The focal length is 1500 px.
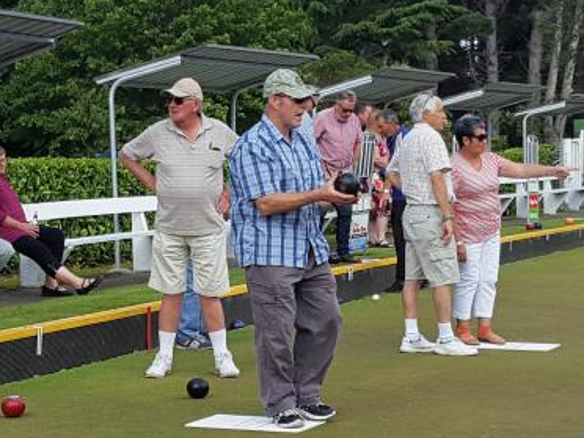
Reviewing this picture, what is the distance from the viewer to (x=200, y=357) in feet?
31.2

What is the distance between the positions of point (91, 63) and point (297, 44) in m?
8.24

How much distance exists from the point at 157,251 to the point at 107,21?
26.1 meters

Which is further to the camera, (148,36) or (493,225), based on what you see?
(148,36)

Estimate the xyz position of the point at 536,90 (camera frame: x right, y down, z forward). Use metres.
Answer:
(3.76, -1.98, 23.08)

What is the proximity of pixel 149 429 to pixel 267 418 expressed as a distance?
1.86ft

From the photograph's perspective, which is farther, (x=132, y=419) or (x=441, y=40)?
(x=441, y=40)

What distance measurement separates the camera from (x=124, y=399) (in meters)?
8.03

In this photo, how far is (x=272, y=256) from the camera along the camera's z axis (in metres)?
6.92

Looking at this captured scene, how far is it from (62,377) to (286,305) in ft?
7.99

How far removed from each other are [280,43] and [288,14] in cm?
95

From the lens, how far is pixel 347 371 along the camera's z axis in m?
8.91

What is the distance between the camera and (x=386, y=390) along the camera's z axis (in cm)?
820

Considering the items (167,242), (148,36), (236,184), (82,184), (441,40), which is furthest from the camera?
(441,40)

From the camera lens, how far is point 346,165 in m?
13.2

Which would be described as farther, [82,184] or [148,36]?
[148,36]

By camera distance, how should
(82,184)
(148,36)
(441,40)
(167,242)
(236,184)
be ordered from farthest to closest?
1. (441,40)
2. (148,36)
3. (82,184)
4. (167,242)
5. (236,184)

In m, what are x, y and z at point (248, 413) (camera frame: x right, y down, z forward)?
(-0.22, 0.97, 7.50)

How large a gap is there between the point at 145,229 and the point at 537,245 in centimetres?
594

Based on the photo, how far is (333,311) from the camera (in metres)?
7.13

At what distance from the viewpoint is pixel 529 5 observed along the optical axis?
54.4 meters

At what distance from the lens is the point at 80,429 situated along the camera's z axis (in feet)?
23.5

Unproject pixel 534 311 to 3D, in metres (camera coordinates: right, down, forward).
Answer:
(1.94, 0.74, 12.01)
